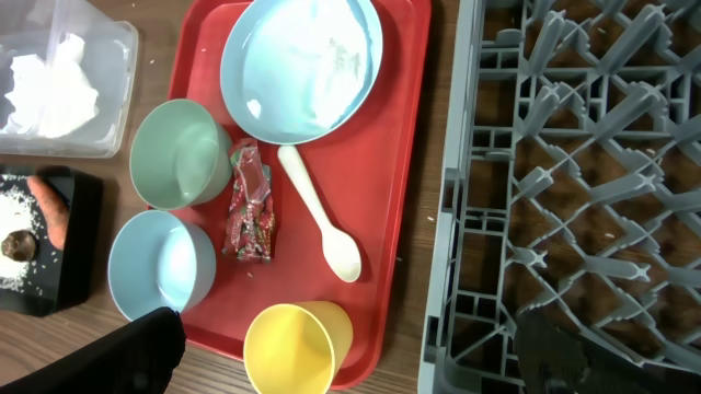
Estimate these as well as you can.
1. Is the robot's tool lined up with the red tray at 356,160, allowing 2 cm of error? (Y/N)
N.
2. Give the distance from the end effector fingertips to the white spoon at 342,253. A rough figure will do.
24 cm.
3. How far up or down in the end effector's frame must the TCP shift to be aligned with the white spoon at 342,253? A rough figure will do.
Down 12 cm.
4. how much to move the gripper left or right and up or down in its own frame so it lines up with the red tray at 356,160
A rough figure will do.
Right 1 cm, then down 4 cm.
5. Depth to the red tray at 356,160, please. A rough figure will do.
36 cm.
